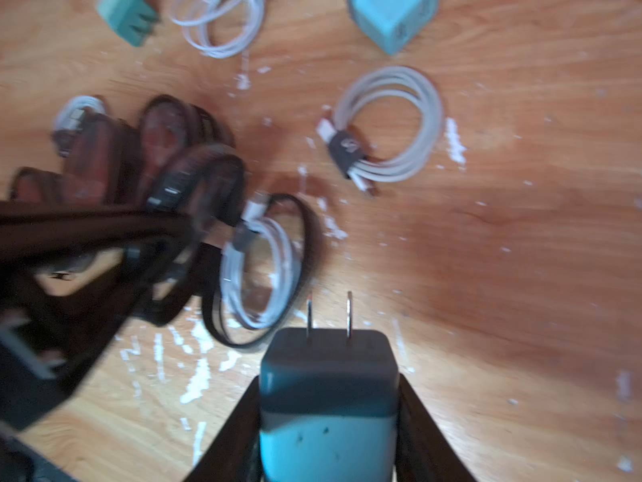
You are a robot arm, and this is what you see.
does the teal wall plug at (328, 443) sit closer to the lens than the surface at (314, 17) does
yes
hey which is further back, the open pouch at (263, 267) or the surface at (53, 329)
Answer in a sentence.
Of the pair the open pouch at (263, 267) and the surface at (53, 329), the one farther out is the open pouch at (263, 267).
Estimate the camera's range to the surface at (480, 146). Report lengths in inches. Tell me briefly.
The depth at the surface at (480, 146) is 6.2 inches.
is the surface at (263, 190) closer than 20 inches to the camera
yes
